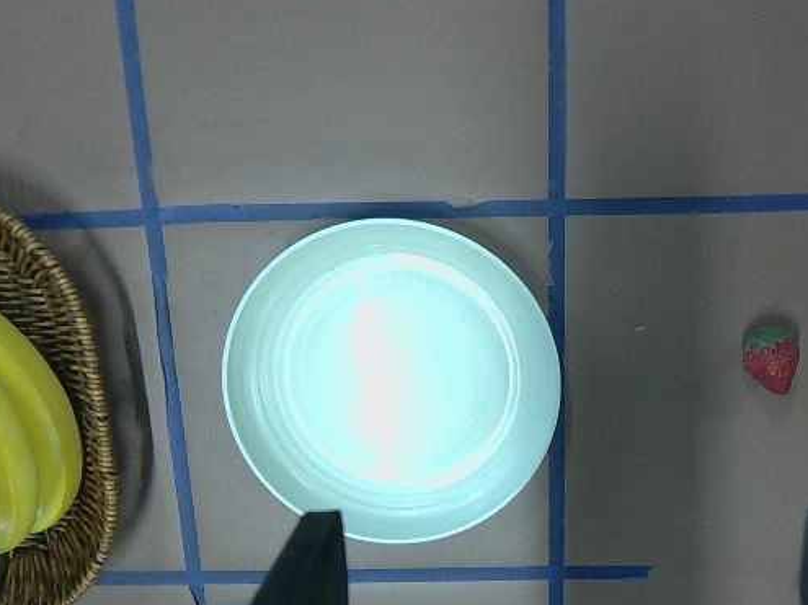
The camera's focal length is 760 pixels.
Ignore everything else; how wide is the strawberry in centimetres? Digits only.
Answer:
3.1
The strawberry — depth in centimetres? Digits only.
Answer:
43.9
